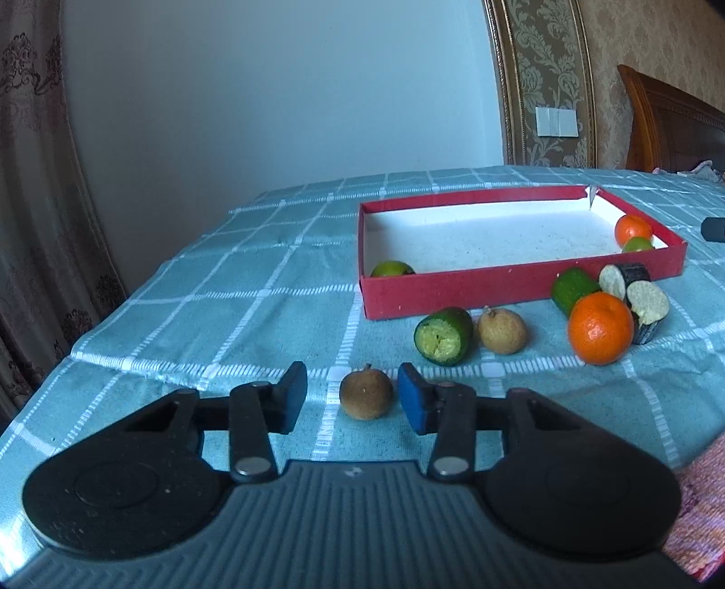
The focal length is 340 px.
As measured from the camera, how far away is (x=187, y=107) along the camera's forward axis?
73.9 cm

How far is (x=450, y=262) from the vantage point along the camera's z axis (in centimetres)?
29.2

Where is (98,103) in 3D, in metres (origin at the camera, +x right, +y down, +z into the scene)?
(-0.738, -0.535, 0.659)

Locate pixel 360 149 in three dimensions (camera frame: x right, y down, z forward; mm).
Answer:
(23, -368, 853)

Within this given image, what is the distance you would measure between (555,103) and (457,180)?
584mm

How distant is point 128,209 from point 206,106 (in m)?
0.378

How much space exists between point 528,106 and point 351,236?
772 millimetres

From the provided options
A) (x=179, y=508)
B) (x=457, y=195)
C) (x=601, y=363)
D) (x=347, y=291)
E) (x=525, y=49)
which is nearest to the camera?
(x=179, y=508)

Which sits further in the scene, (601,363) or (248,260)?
(248,260)

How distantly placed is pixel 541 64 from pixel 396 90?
45.7 centimetres

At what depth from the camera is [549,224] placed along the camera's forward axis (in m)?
0.338

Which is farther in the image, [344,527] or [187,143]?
[187,143]

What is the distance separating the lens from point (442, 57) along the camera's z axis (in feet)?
2.450

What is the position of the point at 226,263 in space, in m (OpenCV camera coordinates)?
(-0.148, -0.028, 0.379)

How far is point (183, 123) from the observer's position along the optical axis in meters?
0.757

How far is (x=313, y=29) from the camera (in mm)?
693

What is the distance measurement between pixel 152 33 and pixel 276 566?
1095 millimetres

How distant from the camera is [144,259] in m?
0.898

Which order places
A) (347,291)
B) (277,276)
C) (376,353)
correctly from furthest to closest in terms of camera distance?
(277,276)
(347,291)
(376,353)

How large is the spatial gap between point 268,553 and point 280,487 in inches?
0.63

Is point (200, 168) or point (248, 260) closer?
point (248, 260)

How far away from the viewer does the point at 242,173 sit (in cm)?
84.4

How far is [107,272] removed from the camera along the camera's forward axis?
0.853 metres
